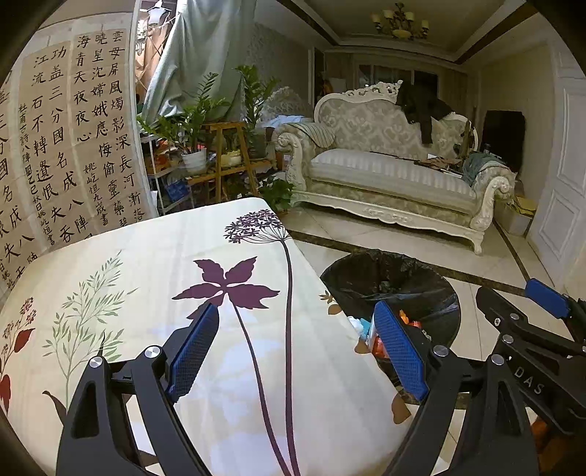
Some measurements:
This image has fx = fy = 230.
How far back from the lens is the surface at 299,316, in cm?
23.5 centimetres from the camera.
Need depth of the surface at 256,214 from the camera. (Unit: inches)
Approximately 17.1 inches.
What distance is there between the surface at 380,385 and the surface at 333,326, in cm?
It's about 8.1 centimetres.
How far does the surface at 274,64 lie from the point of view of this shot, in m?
The depth is 2.689 metres.
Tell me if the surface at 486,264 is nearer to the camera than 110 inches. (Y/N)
Y.
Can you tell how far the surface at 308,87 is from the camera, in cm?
The camera is 390.9 centimetres from the surface at 308,87.
